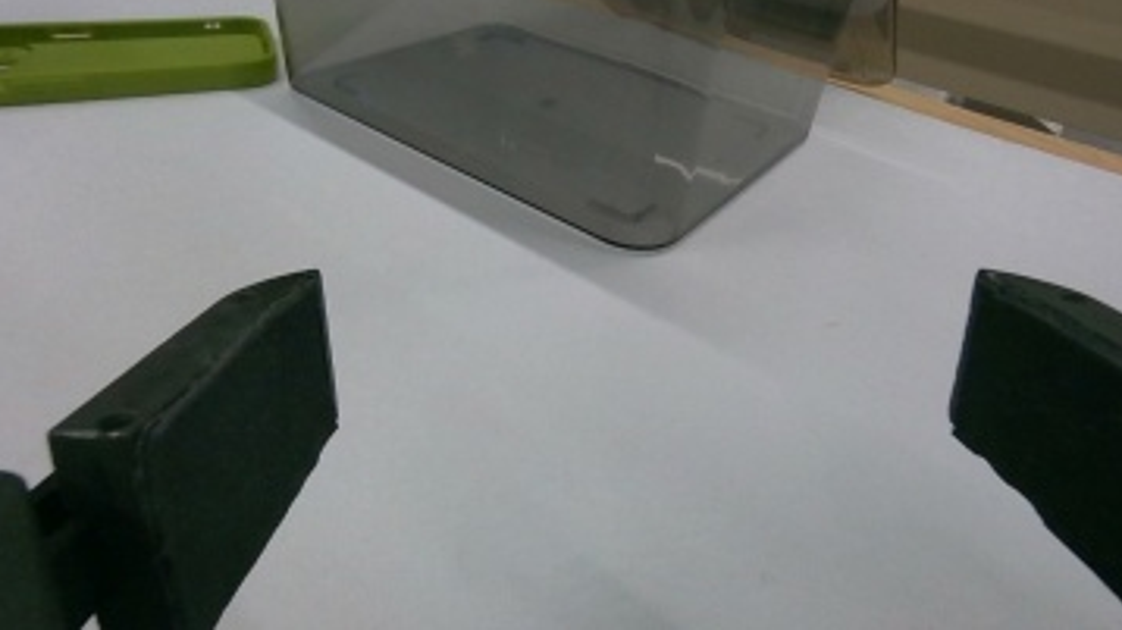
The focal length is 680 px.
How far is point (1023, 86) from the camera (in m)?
1.261
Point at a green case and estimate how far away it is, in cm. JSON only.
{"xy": [26, 73], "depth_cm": 30.5}
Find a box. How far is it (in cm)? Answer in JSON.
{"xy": [584, 29], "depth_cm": 21.5}
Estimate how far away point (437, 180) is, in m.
0.276
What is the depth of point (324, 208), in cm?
25.3
